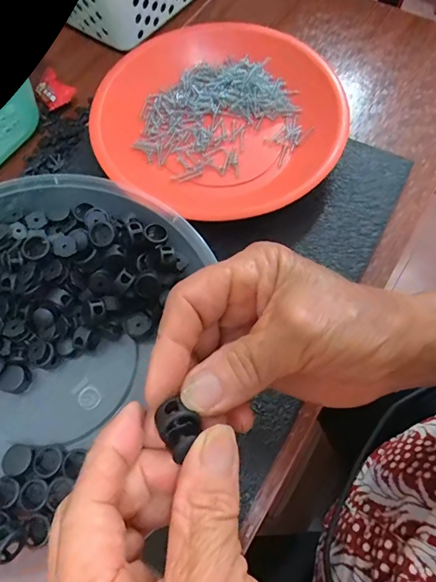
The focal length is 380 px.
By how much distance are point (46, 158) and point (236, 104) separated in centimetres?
16.3

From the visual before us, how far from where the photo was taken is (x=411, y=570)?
0.227 m

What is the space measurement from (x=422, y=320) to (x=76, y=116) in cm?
32.5

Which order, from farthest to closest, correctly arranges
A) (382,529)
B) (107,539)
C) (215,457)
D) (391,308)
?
(382,529)
(391,308)
(215,457)
(107,539)

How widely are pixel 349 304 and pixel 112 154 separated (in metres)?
0.216

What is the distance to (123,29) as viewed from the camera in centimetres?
35.1

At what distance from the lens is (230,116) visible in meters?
0.318

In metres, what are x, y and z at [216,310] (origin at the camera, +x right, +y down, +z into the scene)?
(-0.001, 0.009, 0.167)

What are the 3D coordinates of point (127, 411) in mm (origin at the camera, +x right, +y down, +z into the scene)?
(-35, 47, 148)

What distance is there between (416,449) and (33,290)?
0.981 feet

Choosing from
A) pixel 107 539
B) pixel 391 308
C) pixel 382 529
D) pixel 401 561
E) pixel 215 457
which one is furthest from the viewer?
pixel 382 529

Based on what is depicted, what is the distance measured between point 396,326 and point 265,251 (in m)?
0.062

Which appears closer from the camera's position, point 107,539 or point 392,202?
point 107,539

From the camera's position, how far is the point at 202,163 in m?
0.305

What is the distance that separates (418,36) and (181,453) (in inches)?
17.18

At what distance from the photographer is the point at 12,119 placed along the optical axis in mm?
305

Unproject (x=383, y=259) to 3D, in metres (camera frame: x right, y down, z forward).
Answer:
(0.125, -0.023, 0.289)

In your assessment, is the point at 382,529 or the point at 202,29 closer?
the point at 382,529

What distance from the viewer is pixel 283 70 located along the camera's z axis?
0.323 metres

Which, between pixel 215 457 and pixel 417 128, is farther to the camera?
pixel 417 128

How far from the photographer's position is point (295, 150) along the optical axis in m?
0.308

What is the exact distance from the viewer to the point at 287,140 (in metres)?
0.310

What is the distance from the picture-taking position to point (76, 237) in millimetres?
244
